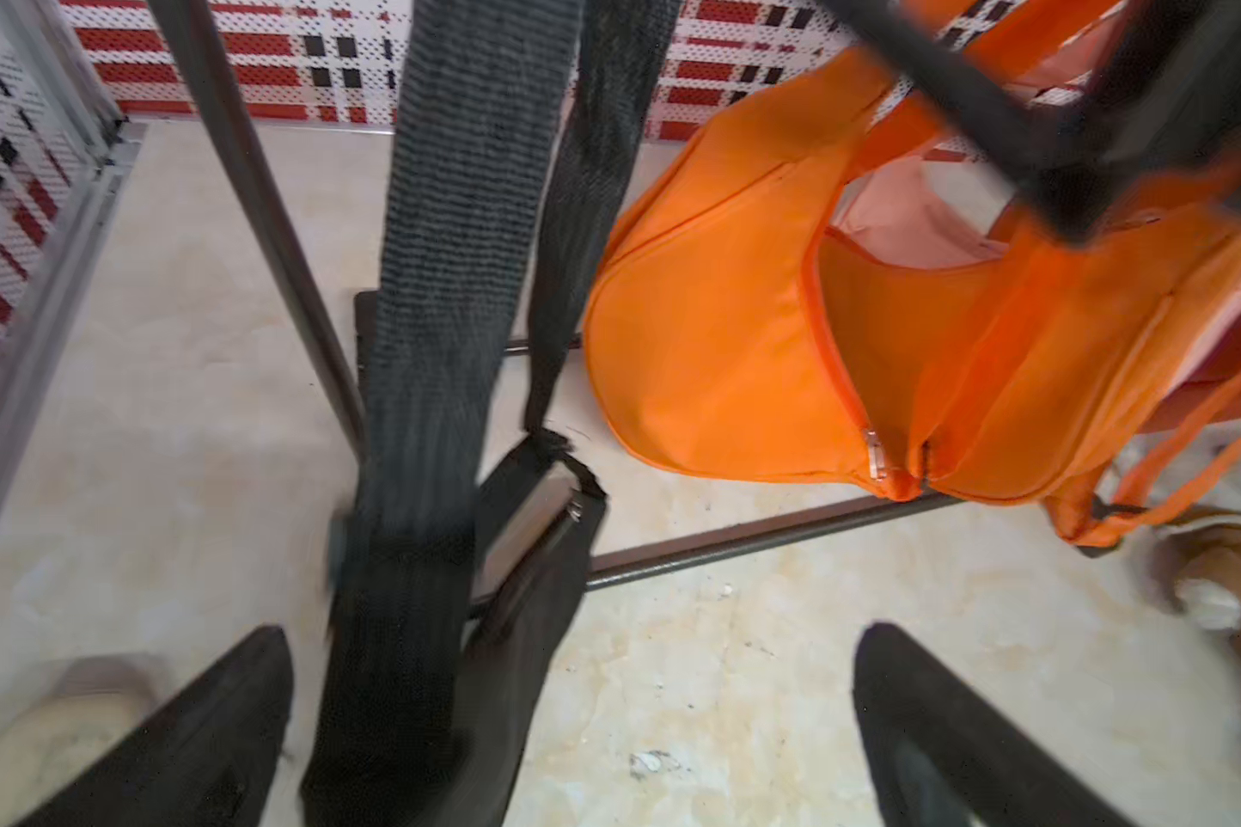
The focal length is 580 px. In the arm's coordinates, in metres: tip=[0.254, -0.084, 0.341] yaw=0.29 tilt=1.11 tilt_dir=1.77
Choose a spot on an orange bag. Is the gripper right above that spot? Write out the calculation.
Orange bag: at (782, 358)
Going straight down, the gripper lands at: (481, 749)
Error right in the picture: about 0.169 m
Error up in the picture: about 0.190 m
Picture right, in the arm's axes = (cos(yaw), sin(yaw)) = (cos(0.29), sin(0.29)) = (0.958, 0.286)
Picture up, in the arm's axes = (-sin(yaw), cos(yaw)) = (-0.286, 0.958)
Move = error right * picture right + error up * picture up = 0.169 * (0.958, 0.286) + 0.190 * (-0.286, 0.958) = (0.108, 0.230) m
Goal = tip + move = (0.254, -0.084) + (0.108, 0.230) = (0.362, 0.146) m
Length of the move = sqrt(0.108^2 + 0.230^2) = 0.254 m
Lined up (within 0.02 m)? 0.254 >= 0.02, so no
